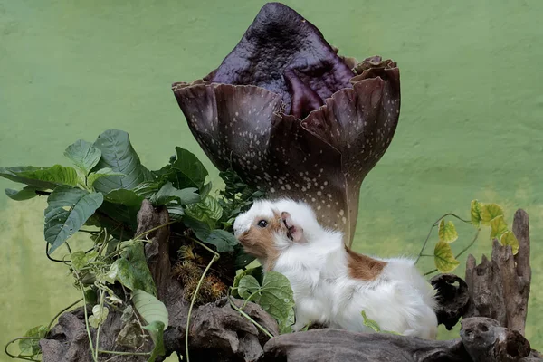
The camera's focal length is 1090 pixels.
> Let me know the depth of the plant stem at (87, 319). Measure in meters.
1.111 meters
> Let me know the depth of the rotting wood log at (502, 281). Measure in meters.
1.219 meters
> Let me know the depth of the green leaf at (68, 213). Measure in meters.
1.126 meters
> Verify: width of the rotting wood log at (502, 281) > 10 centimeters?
no
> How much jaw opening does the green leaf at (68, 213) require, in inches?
1.8 inches
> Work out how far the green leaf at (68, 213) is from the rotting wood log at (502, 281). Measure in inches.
19.1 inches
